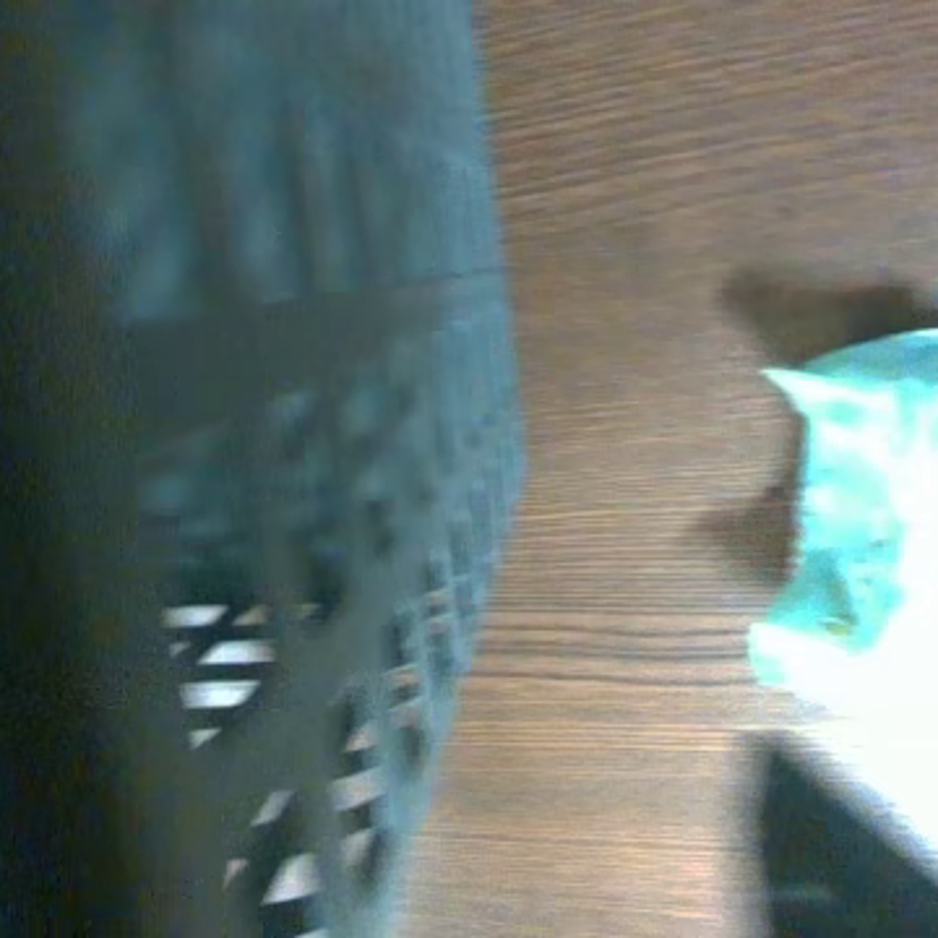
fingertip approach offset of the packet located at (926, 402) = 14.7 cm.
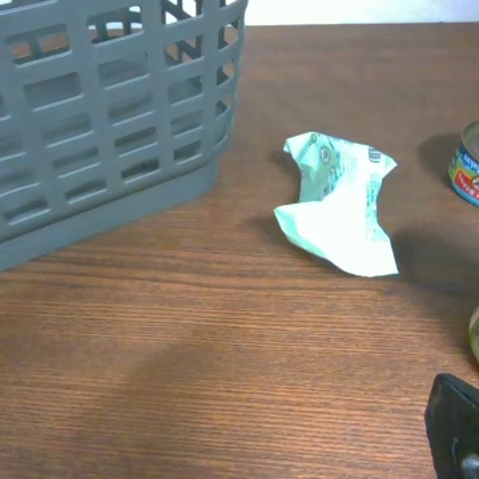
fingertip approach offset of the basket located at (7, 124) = 14.2 cm.
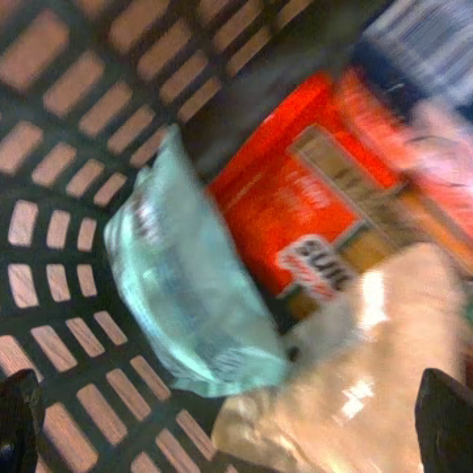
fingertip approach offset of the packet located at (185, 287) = 9.2 cm.
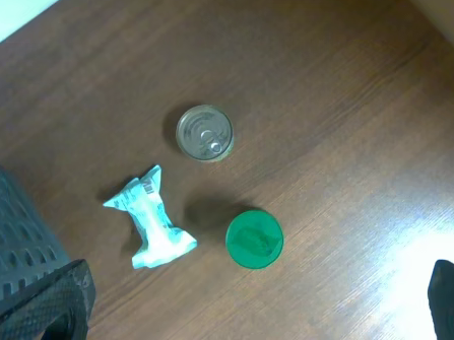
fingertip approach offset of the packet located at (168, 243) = 25.7 cm.
